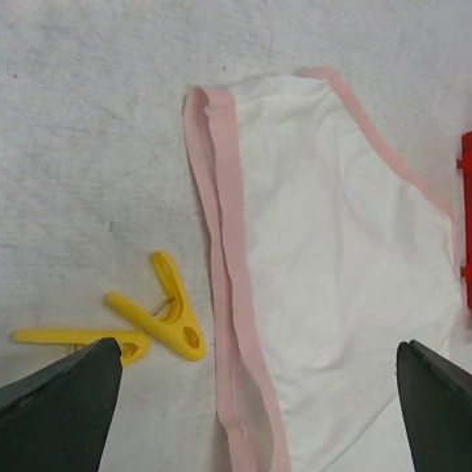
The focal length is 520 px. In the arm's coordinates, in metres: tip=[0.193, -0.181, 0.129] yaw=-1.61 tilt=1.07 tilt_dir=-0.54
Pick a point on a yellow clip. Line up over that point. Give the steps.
Yellow clip: pixel (177, 330)
Spot straight below the gripper: (103, 323)
Error right in the image ≈ 0.031 m
Error up in the image ≈ -0.003 m
Image right, in the arm's axes = (cos(yaw), sin(yaw)) = (cos(-1.61), sin(-1.61)) = (-0.039, -0.999)
Image up, in the arm's axes = (-sin(yaw), cos(yaw)) = (0.999, -0.039)
Move = error right × image right + error up × image up = 0.031 × (-0.039, -0.999) + (-0.003) × (0.999, -0.039) = (-0.004, -0.031) m
Goal = tip + move = (0.193, -0.181) + (-0.004, -0.031) = (0.189, -0.212) m
Length of the move = √((-0.004)² + (-0.031)²) = 0.031 m
Lined up already (within 0.02 m)? 0.031 ≥ 0.02, so no
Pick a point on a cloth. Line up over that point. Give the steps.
Cloth: pixel (331, 257)
Spot straight below the gripper: (103, 323)
Error right in the image ≈ 0.145 m
Error up in the image ≈ 0.037 m
Image right, in the arm's axes = (cos(yaw), sin(yaw)) = (cos(-1.61), sin(-1.61)) = (-0.039, -0.999)
Image up, in the arm's axes = (-sin(yaw), cos(yaw)) = (0.999, -0.039)
Move = error right × image right + error up × image up = 0.145 × (-0.039, -0.999) + 0.037 × (0.999, -0.039) = (0.031, -0.146) m
Goal = tip + move = (0.193, -0.181) + (0.031, -0.146) = (0.224, -0.327) m
Length of the move = √(0.031² + (-0.146)²) = 0.149 m
Lined up already (within 0.02 m)? 0.149 ≥ 0.02, so no
